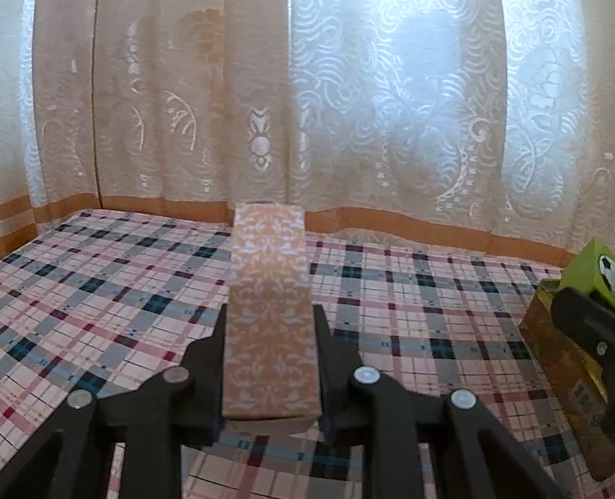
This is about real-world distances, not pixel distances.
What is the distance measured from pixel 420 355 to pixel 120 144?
0.46m

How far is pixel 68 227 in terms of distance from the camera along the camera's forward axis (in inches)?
15.09

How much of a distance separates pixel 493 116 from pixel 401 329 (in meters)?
0.27

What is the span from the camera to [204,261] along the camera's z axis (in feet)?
1.12

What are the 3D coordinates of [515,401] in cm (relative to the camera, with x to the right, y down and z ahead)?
(16.3, 11.7, 18.9)

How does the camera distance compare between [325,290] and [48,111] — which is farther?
[48,111]

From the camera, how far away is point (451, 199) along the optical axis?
38.1cm

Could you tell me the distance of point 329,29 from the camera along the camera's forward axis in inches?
11.55

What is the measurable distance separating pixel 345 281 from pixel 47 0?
0.59 meters

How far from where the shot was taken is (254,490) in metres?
0.13

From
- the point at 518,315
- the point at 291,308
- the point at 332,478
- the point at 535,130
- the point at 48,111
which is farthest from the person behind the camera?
the point at 48,111

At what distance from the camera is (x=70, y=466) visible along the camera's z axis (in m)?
0.04

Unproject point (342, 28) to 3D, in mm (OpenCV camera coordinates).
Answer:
(47, -248, 300)

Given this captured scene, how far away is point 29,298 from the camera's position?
0.761 ft

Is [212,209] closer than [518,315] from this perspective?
No

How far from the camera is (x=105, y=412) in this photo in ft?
0.20

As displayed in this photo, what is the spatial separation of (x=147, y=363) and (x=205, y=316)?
0.227 feet

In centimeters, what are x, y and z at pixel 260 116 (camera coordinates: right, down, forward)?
(-5.3, -15.7, 35.3)

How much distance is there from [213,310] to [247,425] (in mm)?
202

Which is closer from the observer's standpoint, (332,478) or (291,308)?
(291,308)

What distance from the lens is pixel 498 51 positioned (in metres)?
0.27

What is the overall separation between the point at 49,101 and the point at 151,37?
201 millimetres

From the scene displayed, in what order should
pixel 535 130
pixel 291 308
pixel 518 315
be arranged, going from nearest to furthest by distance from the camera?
pixel 291 308, pixel 518 315, pixel 535 130
